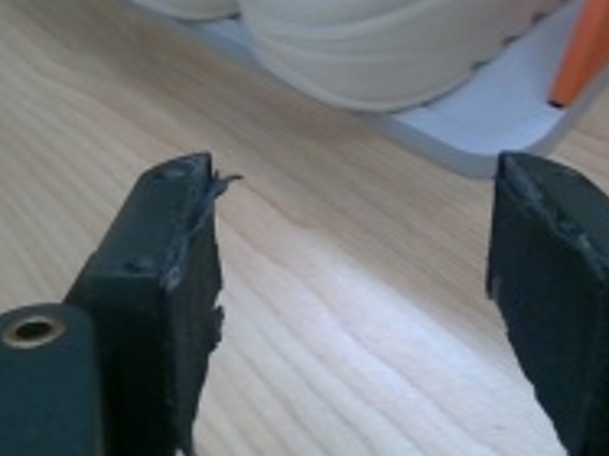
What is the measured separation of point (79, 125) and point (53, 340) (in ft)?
0.80

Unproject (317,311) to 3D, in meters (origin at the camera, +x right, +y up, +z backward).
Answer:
(0.004, -0.025, -0.220)

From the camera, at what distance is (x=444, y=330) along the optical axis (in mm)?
207

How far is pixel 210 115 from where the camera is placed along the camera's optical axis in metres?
0.28

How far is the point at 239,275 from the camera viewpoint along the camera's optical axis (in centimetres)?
23.5

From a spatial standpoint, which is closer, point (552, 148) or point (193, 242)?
point (193, 242)

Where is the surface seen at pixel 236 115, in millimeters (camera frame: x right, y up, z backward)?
(-27, 45, -277)

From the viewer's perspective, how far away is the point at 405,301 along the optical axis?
0.21m

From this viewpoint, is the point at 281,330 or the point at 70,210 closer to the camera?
the point at 281,330

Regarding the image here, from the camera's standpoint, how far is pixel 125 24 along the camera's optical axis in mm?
331

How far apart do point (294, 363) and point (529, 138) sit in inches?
3.96

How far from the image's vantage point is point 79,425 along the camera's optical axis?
0.06 m

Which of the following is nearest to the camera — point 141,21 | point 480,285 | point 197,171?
point 197,171

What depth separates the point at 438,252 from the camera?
222mm

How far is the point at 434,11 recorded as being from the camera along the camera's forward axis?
0.21 metres

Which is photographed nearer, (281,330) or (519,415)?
(519,415)

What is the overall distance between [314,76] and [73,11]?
0.18m

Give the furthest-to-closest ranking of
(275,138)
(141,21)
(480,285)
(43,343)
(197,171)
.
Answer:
(141,21) > (275,138) > (480,285) > (197,171) > (43,343)

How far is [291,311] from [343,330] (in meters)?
0.02

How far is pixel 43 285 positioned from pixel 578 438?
0.691 ft

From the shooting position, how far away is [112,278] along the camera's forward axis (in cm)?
7.2

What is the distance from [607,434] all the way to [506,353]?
12.2 centimetres

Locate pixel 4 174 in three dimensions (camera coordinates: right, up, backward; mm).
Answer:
(-124, 22, -290)
